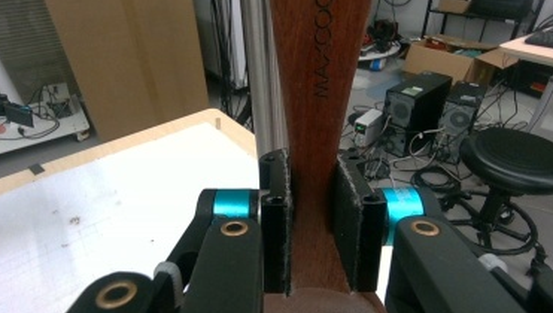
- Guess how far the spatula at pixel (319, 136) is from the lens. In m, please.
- 0.083m
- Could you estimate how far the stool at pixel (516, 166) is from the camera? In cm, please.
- 95.3cm
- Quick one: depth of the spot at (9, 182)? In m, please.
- 0.652m
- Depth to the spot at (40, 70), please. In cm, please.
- 218.3cm
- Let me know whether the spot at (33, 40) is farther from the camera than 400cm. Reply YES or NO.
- NO
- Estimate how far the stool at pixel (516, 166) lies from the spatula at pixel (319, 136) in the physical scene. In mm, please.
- 1117mm
